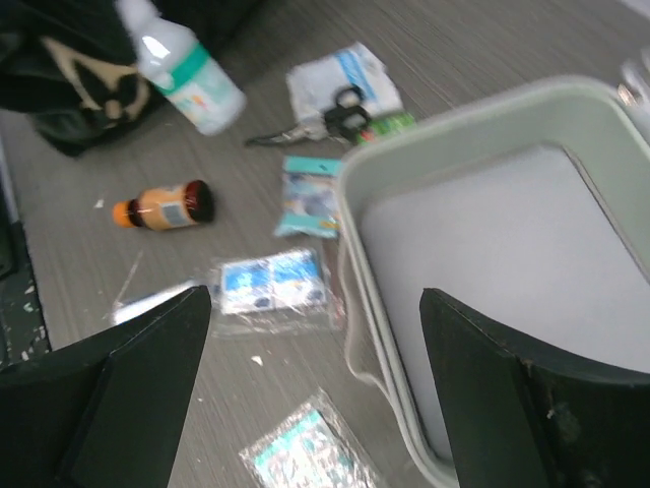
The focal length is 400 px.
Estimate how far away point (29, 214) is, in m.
0.493
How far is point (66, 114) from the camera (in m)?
0.434
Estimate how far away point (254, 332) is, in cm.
37.0
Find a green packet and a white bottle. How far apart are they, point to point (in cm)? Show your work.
Green packet: at (393, 124), depth ≈ 40.3 cm
White bottle: at (173, 60), depth ≈ 26.8 cm
Gap in the image plane ≈ 17.4 cm
Depth gap = 40.3 − 26.8 = 13.5 cm
Distance = √(gap in the image plane² + depth gap²) = √(17.4² + 13.5²) = 22.0 cm
